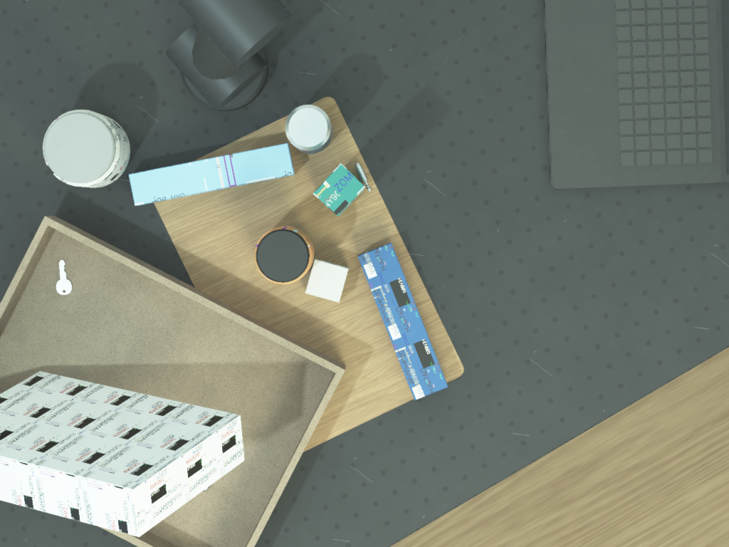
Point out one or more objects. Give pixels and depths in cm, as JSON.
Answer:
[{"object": "box", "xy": [402, 321], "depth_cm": 239.9}]

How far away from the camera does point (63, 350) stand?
95.92 inches

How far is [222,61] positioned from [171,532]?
2.041ft

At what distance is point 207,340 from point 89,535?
0.281 meters

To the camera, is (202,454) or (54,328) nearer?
(202,454)

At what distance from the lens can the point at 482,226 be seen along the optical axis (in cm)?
243.5

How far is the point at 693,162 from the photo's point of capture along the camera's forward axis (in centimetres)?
241.9

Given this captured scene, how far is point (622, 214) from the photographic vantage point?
2434mm

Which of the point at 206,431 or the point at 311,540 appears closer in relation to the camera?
the point at 206,431

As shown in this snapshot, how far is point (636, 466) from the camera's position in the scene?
3.071 metres

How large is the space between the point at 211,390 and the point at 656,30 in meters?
0.696

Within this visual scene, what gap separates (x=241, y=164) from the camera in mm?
2390

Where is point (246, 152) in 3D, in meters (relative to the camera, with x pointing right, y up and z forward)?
(-0.141, 0.146, 2.390)

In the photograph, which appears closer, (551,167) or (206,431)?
(206,431)

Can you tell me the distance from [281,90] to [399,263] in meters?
0.256

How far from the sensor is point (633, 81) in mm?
2417

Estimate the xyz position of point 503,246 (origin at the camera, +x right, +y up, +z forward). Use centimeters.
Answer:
(17.0, 3.3, 243.6)

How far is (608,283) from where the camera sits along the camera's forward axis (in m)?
2.437
